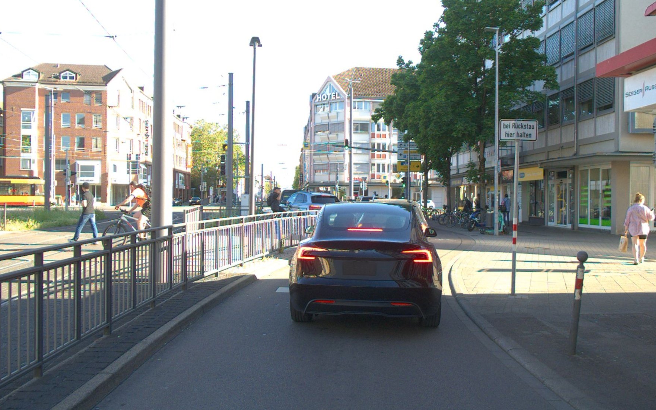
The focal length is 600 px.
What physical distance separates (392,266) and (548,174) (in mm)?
28785

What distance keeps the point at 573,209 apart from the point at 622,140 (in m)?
4.75

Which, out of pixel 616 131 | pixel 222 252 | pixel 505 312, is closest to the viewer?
pixel 505 312

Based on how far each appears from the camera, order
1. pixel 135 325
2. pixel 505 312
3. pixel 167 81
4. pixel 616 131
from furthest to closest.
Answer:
1. pixel 616 131
2. pixel 167 81
3. pixel 505 312
4. pixel 135 325

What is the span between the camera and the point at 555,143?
31.9m

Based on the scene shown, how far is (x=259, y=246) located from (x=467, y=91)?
2058 cm

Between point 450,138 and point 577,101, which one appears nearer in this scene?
point 577,101

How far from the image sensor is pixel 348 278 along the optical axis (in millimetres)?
6579

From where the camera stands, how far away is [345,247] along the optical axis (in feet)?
21.9

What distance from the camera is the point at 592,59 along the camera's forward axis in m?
27.9

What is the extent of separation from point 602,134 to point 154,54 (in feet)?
75.9

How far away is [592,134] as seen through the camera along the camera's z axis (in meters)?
27.9

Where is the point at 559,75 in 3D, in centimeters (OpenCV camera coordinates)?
(1221, -649, 3147)

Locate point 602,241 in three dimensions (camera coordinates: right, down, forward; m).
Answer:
(10.18, 1.29, 22.20)

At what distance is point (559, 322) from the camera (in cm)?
728

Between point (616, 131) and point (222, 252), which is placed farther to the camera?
point (616, 131)

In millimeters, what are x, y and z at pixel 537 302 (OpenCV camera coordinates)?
(3044, 1357, 8736)

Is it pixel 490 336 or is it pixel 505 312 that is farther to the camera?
pixel 505 312

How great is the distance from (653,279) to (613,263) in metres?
3.16

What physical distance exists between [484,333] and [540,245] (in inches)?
546

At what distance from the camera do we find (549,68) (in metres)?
26.9

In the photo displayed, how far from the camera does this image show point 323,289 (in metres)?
6.60

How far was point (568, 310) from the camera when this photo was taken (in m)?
8.13
